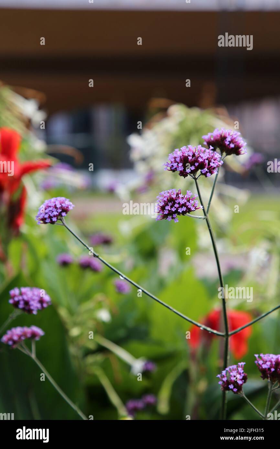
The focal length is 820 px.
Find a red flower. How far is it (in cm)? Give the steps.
Location: (216, 325)
Endpoints: (190, 331), (251, 330)
Span in pixels = sqrt((251 - 190)^2 + (331 - 330)^2) = 61 px
Physical span ≈ 10.0 cm
Depth = focal length * physical span / span in pixels = 820 * 10.0 / 61 = 134.4 cm
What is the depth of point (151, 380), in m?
1.51
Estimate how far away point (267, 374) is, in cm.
81.3
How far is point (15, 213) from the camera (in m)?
1.37
